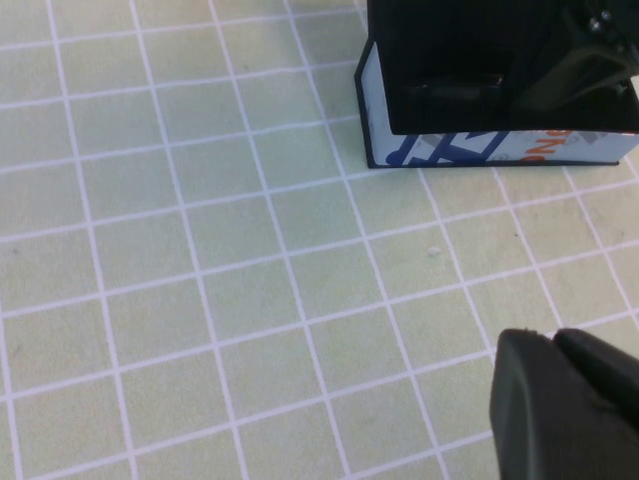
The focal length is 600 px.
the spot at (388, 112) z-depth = 0.334 m
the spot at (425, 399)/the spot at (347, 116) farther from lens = the spot at (347, 116)
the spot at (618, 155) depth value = 0.382 m
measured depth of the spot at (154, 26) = 0.378 m
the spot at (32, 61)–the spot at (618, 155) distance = 0.360 m
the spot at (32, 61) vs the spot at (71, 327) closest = the spot at (71, 327)
